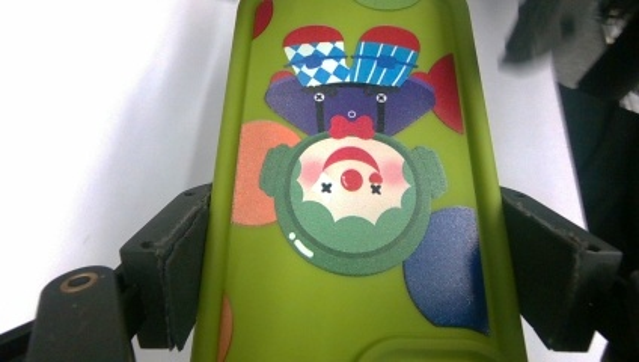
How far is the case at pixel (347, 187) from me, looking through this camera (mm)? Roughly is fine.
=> approximately 71 millimetres
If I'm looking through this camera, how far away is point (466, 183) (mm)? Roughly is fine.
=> approximately 72 millimetres
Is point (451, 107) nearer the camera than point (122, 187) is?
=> yes
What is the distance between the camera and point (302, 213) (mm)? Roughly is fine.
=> approximately 70 millimetres
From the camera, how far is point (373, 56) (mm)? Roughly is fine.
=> approximately 83 millimetres
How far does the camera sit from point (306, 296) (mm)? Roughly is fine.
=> approximately 65 millimetres
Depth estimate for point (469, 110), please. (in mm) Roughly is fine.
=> approximately 76 millimetres
